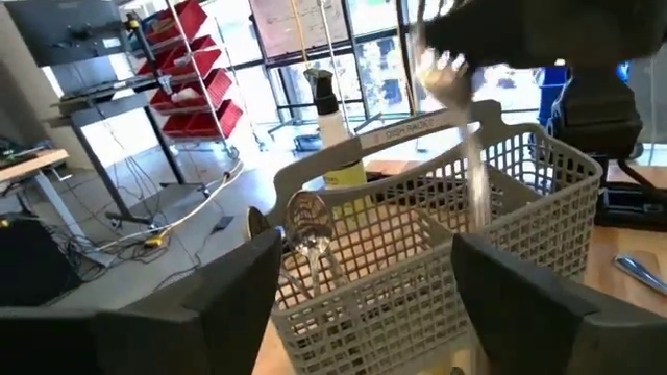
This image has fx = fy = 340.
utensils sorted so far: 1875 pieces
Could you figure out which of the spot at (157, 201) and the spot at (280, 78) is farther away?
The spot at (280, 78).
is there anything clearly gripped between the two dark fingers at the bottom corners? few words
can't tell from this view
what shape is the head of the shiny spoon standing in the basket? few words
rounded oval
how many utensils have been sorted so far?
1875 pieces
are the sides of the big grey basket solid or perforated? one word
perforated
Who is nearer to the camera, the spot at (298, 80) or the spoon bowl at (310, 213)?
The spoon bowl at (310, 213).
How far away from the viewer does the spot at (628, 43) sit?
0.14 m.
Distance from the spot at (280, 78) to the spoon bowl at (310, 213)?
3.49 m.
